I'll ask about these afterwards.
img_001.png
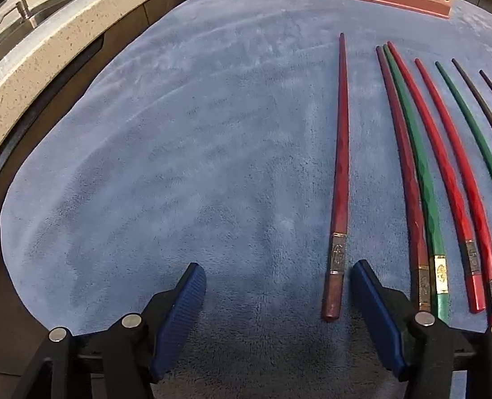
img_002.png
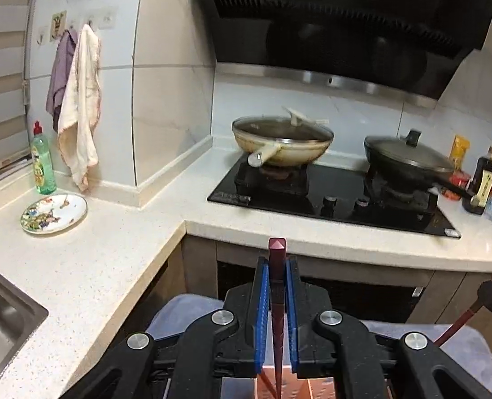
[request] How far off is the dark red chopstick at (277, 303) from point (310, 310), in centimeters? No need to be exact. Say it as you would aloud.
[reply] four centimetres
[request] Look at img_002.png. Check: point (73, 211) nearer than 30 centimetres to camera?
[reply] no
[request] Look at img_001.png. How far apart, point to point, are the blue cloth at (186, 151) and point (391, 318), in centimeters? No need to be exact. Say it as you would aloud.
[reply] fourteen centimetres
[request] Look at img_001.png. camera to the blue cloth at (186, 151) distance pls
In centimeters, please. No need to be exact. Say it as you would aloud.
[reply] sixteen centimetres
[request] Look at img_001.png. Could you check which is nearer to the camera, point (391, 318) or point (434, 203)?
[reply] point (391, 318)
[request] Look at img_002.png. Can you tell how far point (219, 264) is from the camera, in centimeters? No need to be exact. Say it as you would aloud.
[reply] seventy-four centimetres
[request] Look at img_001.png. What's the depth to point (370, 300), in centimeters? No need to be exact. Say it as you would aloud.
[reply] nine centimetres
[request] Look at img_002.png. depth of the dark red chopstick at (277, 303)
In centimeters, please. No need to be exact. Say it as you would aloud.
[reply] twelve centimetres
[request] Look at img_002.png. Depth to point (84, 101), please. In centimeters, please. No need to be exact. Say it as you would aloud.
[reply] fifty-six centimetres
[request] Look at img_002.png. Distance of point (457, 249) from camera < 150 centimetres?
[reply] yes
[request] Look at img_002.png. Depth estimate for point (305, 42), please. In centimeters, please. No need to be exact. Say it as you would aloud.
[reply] eighty-two centimetres
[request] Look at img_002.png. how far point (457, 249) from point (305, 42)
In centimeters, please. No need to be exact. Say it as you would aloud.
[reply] eighty-two centimetres
